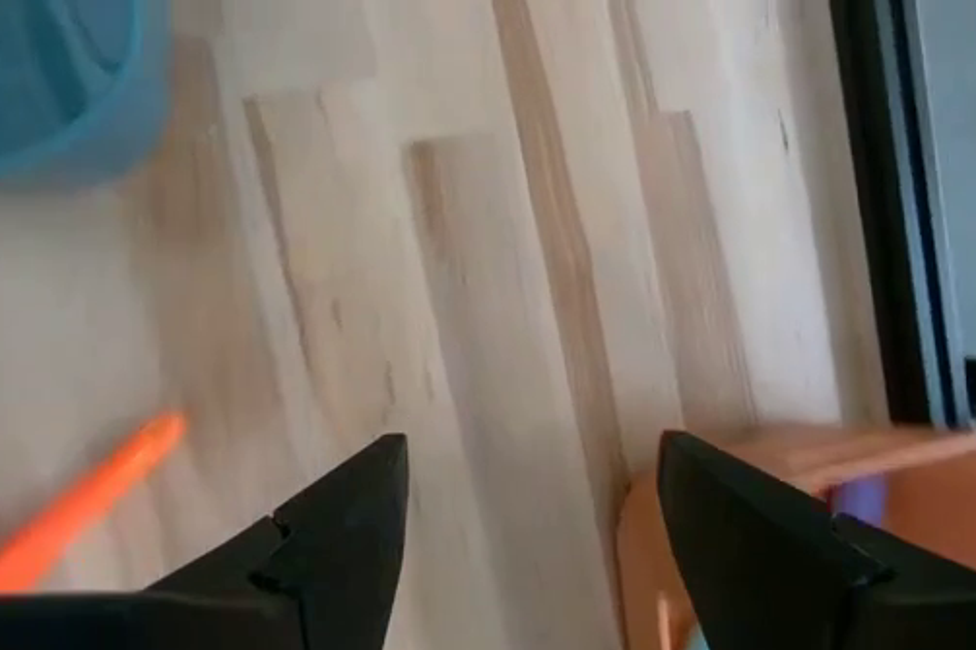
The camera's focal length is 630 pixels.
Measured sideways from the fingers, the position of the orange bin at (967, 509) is 16.7 cm to the right.
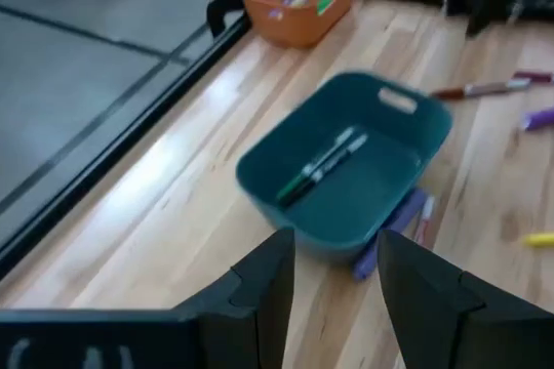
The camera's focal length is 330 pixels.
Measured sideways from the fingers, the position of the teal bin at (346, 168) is 3.1 cm to the right.
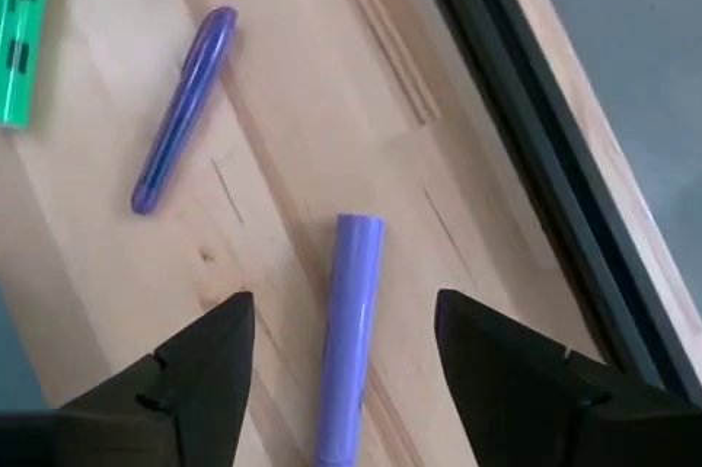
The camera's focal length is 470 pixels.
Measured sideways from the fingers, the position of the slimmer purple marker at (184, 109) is 5.9 cm to the left.
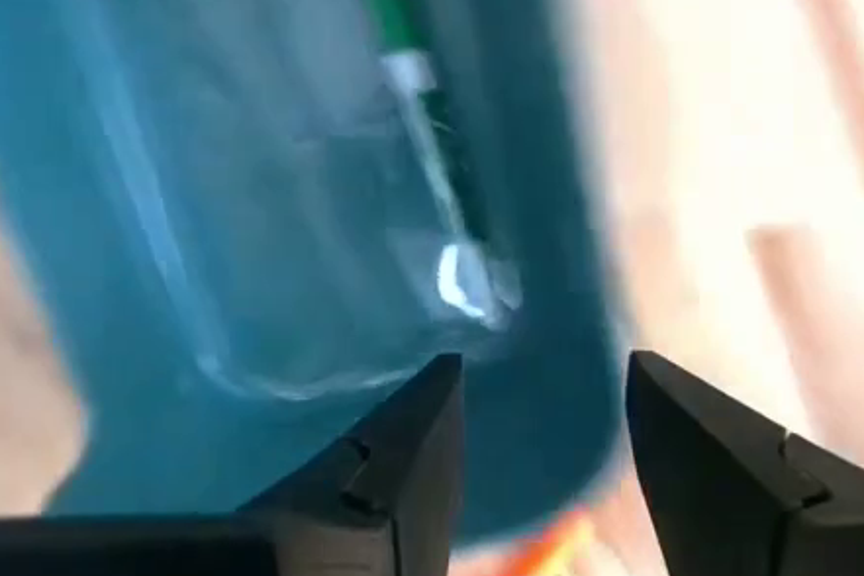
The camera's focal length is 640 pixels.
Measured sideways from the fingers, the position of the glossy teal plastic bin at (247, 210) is 9.1 cm to the left.
